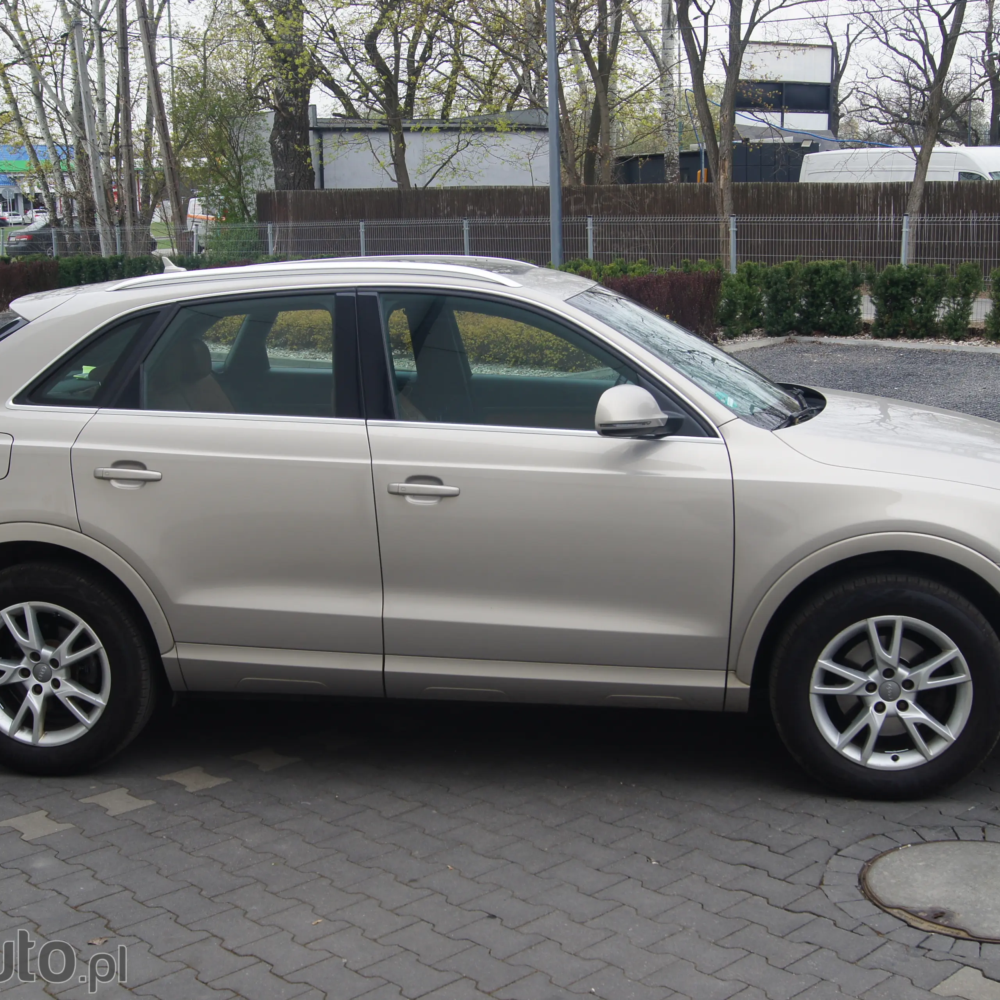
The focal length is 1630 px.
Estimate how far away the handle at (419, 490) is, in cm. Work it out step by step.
Edges: (387, 488), (459, 491)
Physical size ≈ 21.5 cm
Size in the image = √((459 − 387)² + (491 − 488)²) = 72 px
Depth = focal length × physical size / size in the image = 1630 × 21.5 / 72 = 486.7 cm
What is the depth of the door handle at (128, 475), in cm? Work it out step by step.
Edges: (93, 472), (162, 476)
Physical size ≈ 20.8 cm
Size in the image = √((162 − 93)² + (476 − 472)²) = 69 px
Depth = focal length × physical size / size in the image = 1630 × 20.8 / 69 = 491.4 cm
